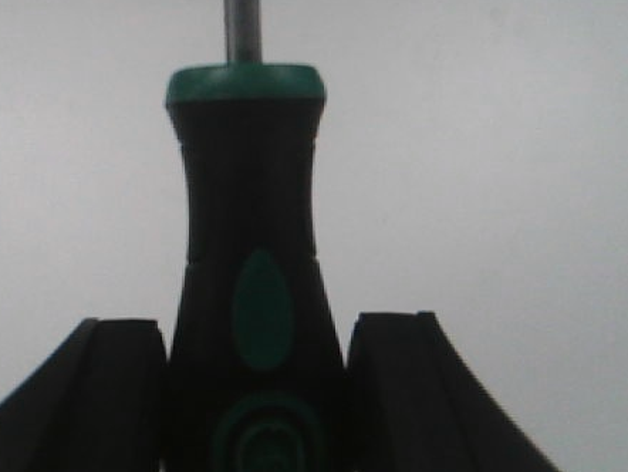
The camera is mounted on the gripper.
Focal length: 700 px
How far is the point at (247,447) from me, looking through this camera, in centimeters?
9.7 centimeters

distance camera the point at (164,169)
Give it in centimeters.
37.7 centimeters

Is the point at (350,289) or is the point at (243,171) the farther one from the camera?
the point at (350,289)

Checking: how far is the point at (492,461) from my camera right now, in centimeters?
7.9 centimeters

